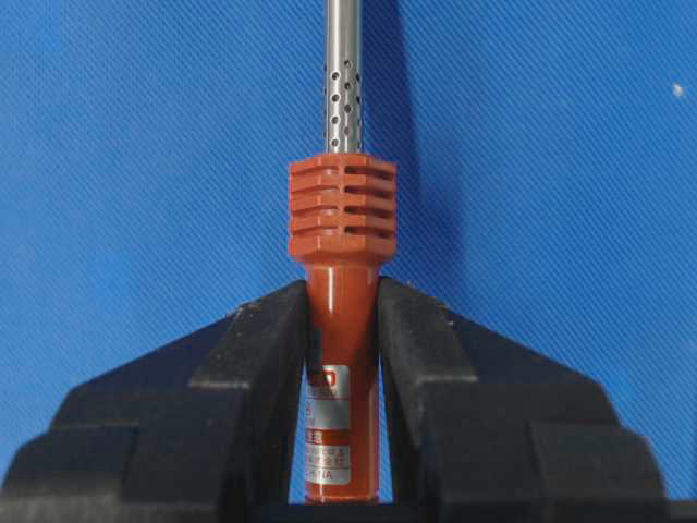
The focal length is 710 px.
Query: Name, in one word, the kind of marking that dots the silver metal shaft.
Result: Holes
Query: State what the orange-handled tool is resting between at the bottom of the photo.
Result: The orange-handled tool is between two black gripper fingers.
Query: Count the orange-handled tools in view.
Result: Just one
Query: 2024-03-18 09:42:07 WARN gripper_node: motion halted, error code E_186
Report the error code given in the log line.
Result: E_186
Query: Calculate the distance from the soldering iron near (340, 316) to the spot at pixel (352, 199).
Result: 0.025 m
